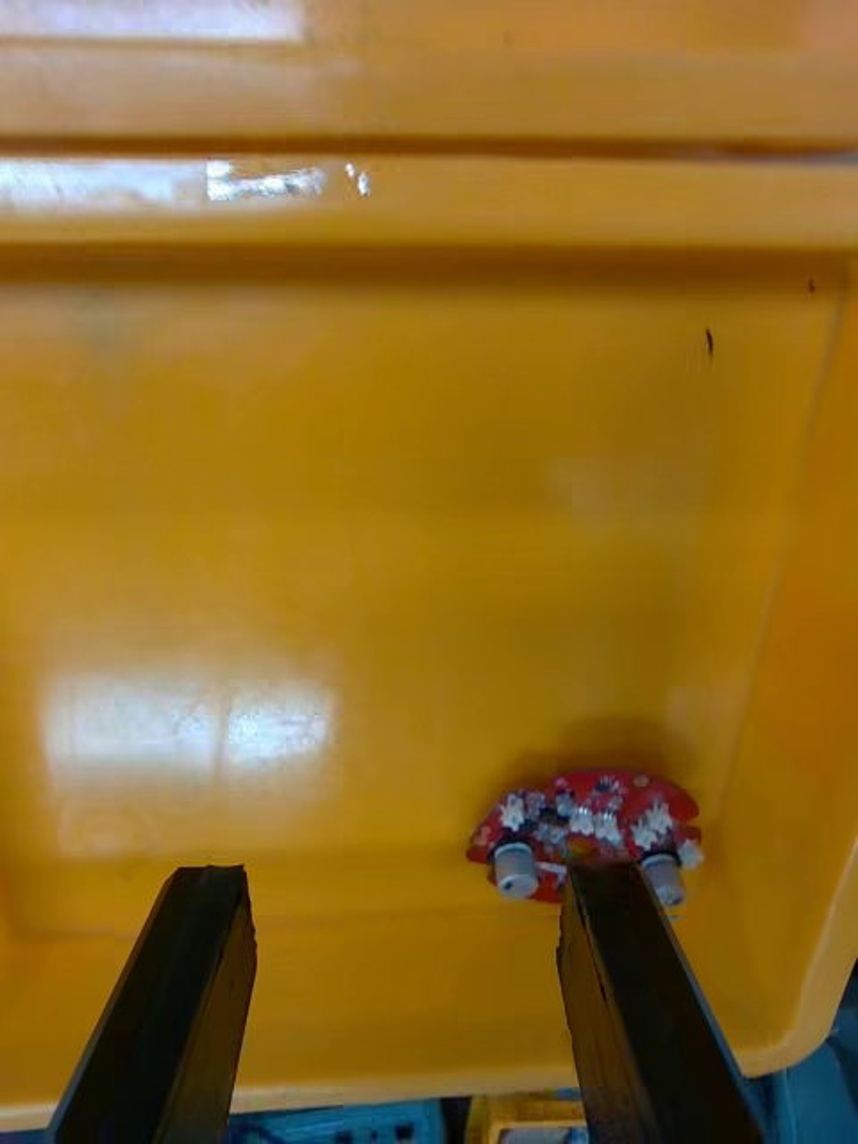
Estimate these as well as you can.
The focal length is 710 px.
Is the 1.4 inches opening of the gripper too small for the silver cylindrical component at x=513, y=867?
nope

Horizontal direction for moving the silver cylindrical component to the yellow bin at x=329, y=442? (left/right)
left

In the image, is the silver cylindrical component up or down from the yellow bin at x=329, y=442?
down

